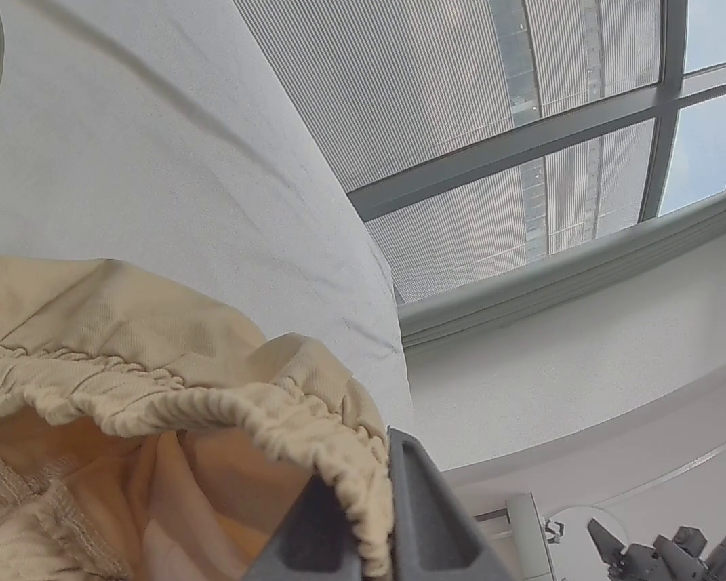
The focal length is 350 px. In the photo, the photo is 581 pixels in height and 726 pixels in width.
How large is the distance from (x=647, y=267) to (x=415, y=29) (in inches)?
79.08

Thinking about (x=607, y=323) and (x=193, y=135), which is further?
(x=607, y=323)

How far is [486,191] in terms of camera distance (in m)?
1.49

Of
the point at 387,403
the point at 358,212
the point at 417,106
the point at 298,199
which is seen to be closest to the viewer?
the point at 298,199

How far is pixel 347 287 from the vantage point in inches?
38.87

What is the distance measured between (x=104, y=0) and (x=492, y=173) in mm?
1416

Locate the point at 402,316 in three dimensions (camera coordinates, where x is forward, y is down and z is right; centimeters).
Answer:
(195.3, 14.8, 22.1)

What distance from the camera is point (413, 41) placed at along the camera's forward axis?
105.0 centimetres

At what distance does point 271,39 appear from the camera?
39.15 inches

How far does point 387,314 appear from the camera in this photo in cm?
138.0

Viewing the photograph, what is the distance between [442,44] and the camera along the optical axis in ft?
3.49

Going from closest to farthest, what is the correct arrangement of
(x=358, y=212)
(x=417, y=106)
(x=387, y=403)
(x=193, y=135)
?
(x=193, y=135), (x=387, y=403), (x=417, y=106), (x=358, y=212)

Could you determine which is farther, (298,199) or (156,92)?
(298,199)

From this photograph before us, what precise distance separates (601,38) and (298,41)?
1.22 meters

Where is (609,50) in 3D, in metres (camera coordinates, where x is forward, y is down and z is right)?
(1.069, -0.982, 1.045)

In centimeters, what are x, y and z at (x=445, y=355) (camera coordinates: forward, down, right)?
(216.3, 41.1, 50.9)

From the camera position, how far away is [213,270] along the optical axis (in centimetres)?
44.7

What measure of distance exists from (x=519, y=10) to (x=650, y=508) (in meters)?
2.98

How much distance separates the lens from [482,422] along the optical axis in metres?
1.90

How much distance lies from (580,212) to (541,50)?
902 mm

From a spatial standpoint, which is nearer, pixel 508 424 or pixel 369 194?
pixel 369 194

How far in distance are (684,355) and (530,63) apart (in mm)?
1823

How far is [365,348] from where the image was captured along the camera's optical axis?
0.97 m
